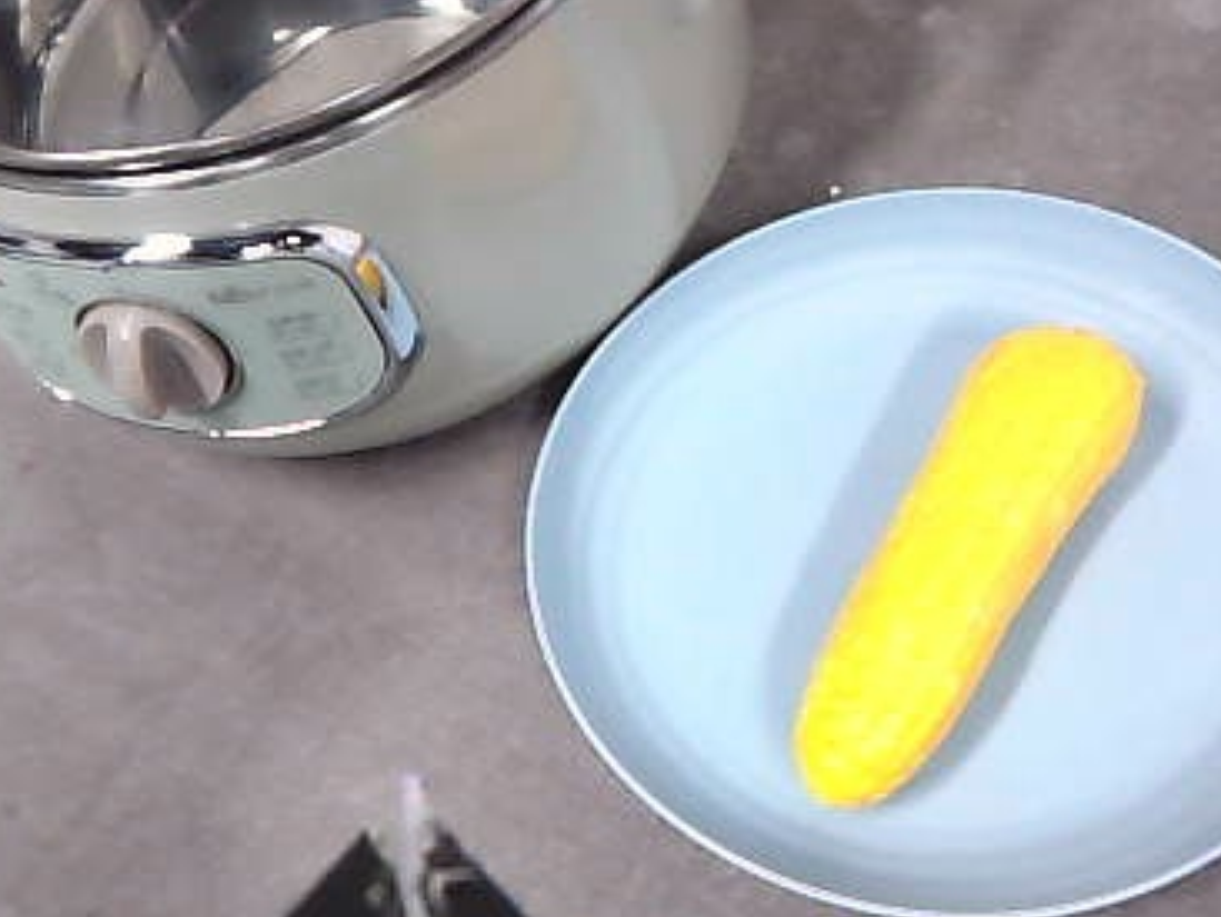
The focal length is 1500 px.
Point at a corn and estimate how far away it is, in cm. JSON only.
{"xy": [1042, 415], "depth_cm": 35.8}
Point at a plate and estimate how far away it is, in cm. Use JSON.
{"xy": [1192, 655], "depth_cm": 35.9}
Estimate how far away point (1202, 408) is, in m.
0.383
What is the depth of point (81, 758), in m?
0.426
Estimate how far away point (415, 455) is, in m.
0.444
